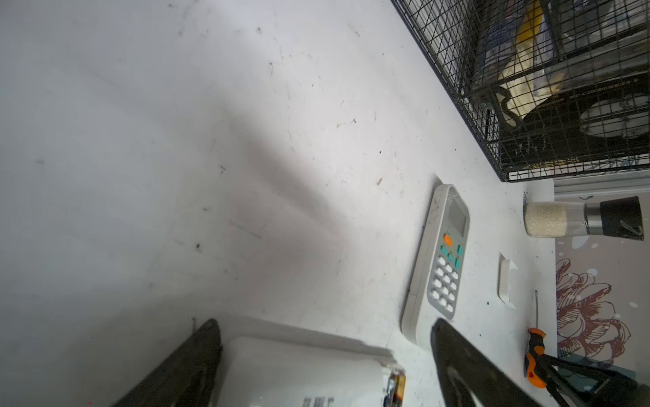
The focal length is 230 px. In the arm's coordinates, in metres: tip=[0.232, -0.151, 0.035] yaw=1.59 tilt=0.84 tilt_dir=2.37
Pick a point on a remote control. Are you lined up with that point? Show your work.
Remote control: pixel (446, 261)
Spot straight below the gripper: (284, 308)
Offset right in the image: about 0.146 m
Offset up in the image: about 0.009 m
Image right, in the arm's axes = (cos(yaw), sin(yaw)) = (cos(1.59), sin(1.59)) = (-0.019, 1.000)
Image up, in the arm's axes = (-sin(yaw), cos(yaw)) = (-1.000, -0.019)
Move = offset right * image right + offset up * image up = 0.146 * (-0.019, 1.000) + 0.009 * (-1.000, -0.019) = (-0.012, 0.146) m
Goal = tip + move = (0.232, -0.151) + (-0.012, 0.146) = (0.220, -0.005) m
Distance to move = sqrt((-0.012)^2 + 0.146^2) = 0.146 m
Lined up (within 0.02 m)? 0.146 >= 0.02, so no
